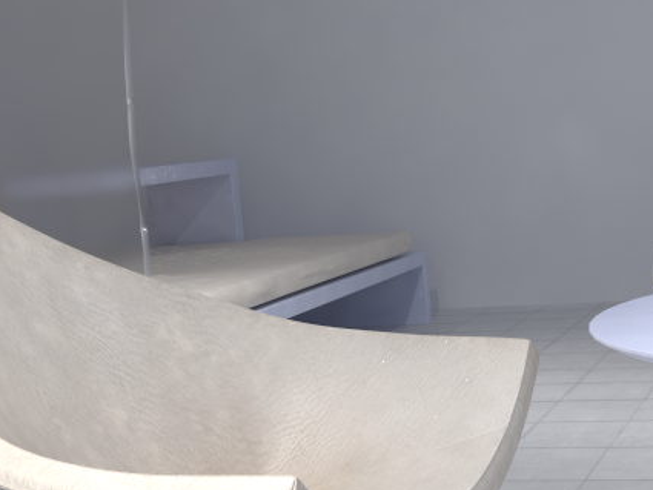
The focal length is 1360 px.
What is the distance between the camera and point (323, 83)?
616 cm

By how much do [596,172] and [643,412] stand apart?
2.26 metres

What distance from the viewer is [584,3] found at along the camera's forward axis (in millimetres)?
5662

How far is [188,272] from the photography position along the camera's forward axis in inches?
181

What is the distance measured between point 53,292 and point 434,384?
60cm

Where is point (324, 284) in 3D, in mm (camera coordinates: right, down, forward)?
(-3, 138, 4748)

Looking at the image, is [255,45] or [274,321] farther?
[255,45]

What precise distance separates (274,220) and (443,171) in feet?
2.80

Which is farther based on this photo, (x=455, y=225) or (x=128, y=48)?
(x=455, y=225)

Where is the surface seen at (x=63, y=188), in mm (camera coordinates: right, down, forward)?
(-692, -152, 3704)

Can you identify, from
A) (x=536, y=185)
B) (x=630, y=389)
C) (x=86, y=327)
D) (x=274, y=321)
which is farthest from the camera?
(x=536, y=185)

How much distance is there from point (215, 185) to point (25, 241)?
3798 millimetres

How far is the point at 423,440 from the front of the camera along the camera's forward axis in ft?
6.86

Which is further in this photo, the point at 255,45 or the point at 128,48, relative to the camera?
the point at 255,45

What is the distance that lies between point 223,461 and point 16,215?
72.9 inches

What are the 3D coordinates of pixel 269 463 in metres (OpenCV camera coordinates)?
(-0.09, 0.34, 2.17)

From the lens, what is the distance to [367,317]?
575 cm

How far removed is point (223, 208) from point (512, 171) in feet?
4.11

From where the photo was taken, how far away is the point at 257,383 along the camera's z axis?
7.34 ft

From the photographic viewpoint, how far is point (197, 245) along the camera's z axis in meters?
5.83

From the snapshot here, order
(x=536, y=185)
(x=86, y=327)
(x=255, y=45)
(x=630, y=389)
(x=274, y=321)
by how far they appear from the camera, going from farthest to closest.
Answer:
(x=255, y=45)
(x=536, y=185)
(x=630, y=389)
(x=274, y=321)
(x=86, y=327)

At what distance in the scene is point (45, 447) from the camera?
1.84m

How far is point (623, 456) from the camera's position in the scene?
10.4 feet
